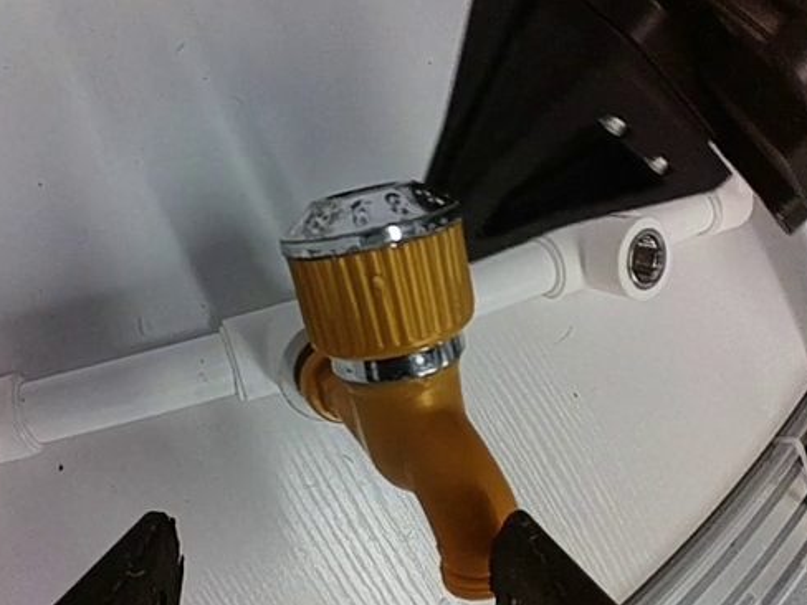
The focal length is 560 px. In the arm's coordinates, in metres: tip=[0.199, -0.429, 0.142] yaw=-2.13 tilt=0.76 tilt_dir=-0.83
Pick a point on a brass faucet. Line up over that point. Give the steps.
Brass faucet: pixel (379, 263)
Going straight down, the gripper lands at: (262, 466)
Gap right in the image ≈ 0.005 m
Gap up in the image ≈ 0.050 m
Image right, in the arm's axes = (cos(yaw), sin(yaw)) = (cos(-2.13), sin(-2.13)) = (-0.531, -0.848)
Image up, in the arm's axes = (-sin(yaw), cos(yaw)) = (0.848, -0.531)
Move = gap right × image right + gap up × image up = 0.005 × (-0.531, -0.848) + 0.050 × (0.848, -0.531) = (0.040, -0.031) m
New position = tip + move = (0.199, -0.429) + (0.040, -0.031) = (0.239, -0.460) m
Distance to move = √(0.040² + (-0.031)²) = 0.051 m
Lined up to begin with (within 0.02 m)? 0.051 ≥ 0.02, so no
